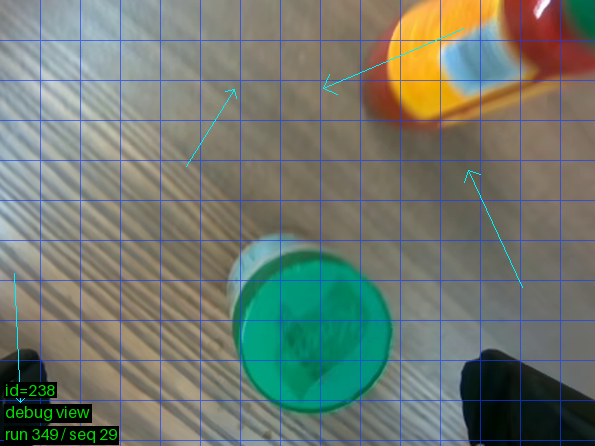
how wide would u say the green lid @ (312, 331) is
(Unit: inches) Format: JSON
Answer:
{"result_in": 2.5}
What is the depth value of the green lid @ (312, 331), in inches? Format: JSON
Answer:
{"result_in": 7.2}
